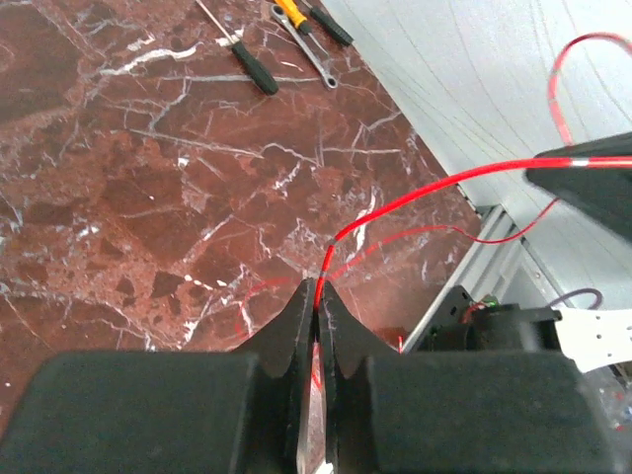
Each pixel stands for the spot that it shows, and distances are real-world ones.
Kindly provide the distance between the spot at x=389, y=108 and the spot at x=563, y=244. 14.4 inches
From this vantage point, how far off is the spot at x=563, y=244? 24.9 inches
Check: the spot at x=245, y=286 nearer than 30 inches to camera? Yes
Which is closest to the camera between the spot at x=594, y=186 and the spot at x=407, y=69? The spot at x=594, y=186
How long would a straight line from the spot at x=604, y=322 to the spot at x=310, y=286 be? 13.2 inches
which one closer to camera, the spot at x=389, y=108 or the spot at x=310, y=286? The spot at x=310, y=286
